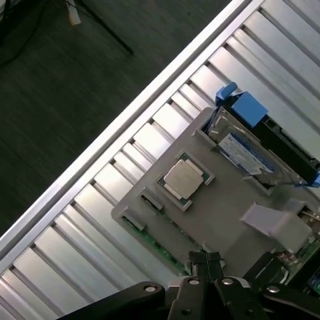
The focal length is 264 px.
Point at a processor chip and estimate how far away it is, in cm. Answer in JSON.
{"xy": [184, 178], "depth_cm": 35.4}
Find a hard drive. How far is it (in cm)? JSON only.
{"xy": [256, 150], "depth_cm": 24.6}
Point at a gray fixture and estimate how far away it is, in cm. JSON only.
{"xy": [229, 210], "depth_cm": 36.6}
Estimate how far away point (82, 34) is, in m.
1.26
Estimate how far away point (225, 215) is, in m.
0.37
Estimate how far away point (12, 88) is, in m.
1.23
